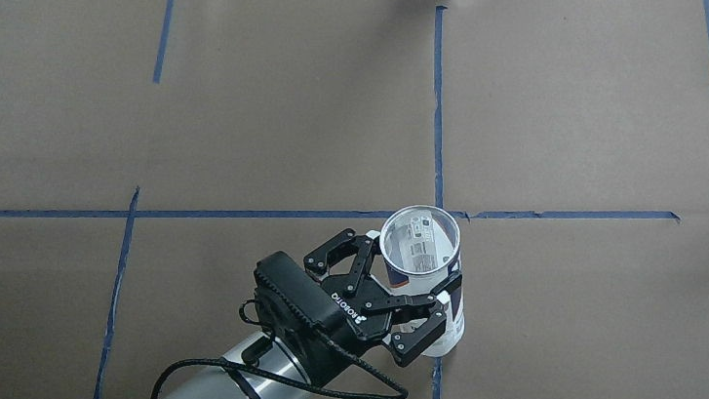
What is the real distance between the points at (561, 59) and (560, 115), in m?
0.098
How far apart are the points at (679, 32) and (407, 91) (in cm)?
41.4
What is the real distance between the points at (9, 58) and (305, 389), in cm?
77.2
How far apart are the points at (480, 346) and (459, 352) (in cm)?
2.6
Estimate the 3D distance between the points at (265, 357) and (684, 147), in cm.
65.5
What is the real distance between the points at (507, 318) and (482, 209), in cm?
15.3
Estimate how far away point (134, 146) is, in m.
0.928
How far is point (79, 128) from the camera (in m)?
0.937
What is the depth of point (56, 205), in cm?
89.5
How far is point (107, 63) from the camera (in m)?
0.977
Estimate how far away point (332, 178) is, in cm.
92.0
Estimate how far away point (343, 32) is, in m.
0.999
